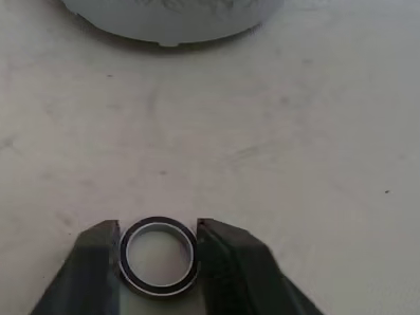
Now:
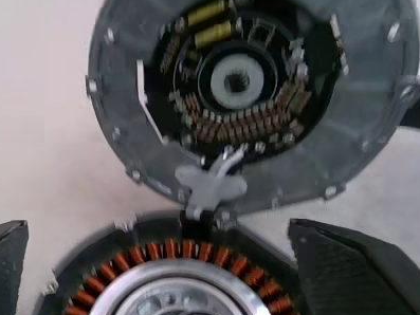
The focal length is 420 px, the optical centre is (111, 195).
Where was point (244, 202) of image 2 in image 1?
out of view
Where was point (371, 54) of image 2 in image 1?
out of view
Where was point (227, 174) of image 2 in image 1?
out of view
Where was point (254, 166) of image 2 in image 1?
out of view
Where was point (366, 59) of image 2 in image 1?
out of view
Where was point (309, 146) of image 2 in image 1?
out of view
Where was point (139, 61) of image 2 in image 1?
out of view
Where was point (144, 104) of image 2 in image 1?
out of view
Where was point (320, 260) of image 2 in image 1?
on the gripper
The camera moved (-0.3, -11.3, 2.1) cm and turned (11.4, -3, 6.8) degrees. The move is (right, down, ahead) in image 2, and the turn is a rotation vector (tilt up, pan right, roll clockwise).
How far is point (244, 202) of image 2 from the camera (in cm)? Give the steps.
In image 1: out of view, so can't triangulate
Depth: about 12.5 cm
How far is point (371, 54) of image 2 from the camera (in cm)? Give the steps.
In image 1: out of view, so can't triangulate
Depth: about 9.8 cm
